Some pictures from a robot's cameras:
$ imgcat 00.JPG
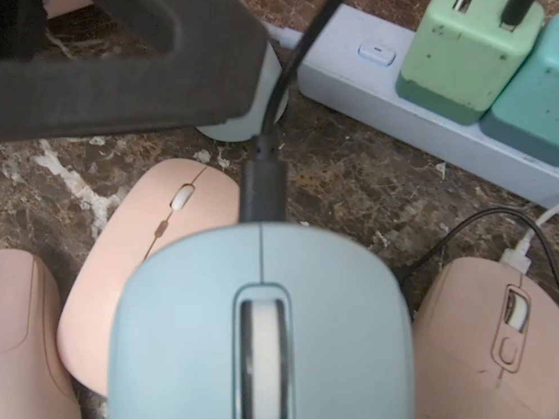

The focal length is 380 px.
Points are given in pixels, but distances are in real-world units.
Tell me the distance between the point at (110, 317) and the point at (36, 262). Roughly 4.8cm
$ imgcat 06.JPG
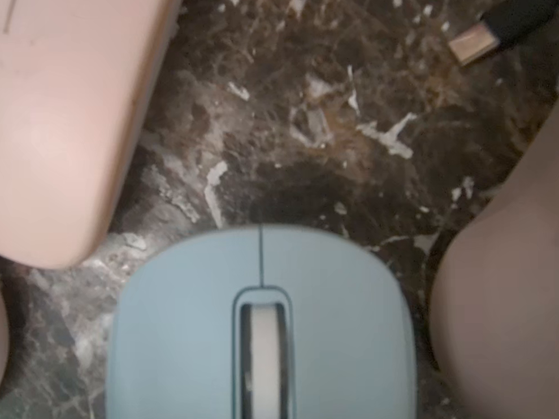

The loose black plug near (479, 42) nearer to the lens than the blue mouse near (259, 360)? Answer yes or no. No
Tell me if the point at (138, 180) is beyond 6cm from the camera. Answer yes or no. Yes
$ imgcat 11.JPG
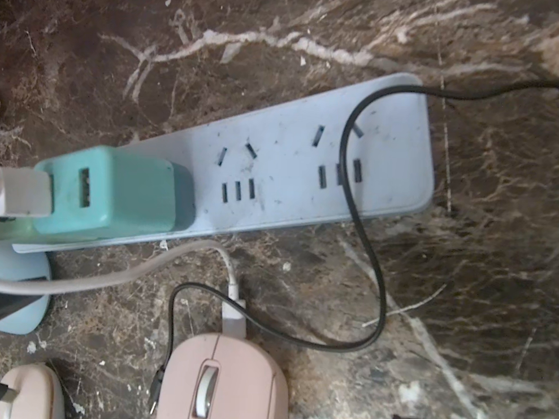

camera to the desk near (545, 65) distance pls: Roughly 14.0cm
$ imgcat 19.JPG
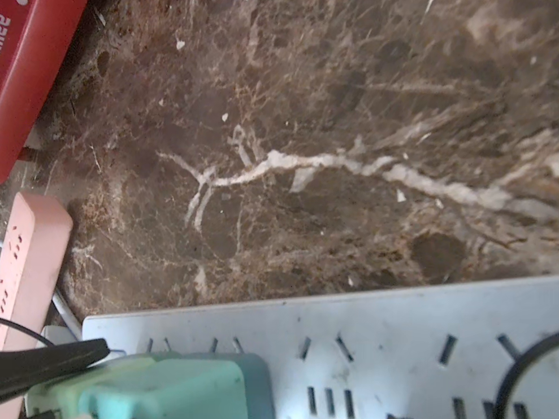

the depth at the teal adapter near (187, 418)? Roughly 10.0cm
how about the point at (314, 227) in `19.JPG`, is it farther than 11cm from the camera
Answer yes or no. Yes
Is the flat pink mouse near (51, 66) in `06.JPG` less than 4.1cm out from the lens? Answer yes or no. No
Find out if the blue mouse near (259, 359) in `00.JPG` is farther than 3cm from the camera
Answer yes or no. Yes
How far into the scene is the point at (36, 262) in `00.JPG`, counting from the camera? Roughly 17.3cm
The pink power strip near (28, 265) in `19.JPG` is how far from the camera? Roughly 25.3cm
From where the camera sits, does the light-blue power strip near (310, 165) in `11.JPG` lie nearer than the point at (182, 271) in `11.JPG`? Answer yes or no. Yes
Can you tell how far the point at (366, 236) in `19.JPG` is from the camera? Roughly 14.0cm
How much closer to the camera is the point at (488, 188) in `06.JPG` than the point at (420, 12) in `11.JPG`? 6.0cm
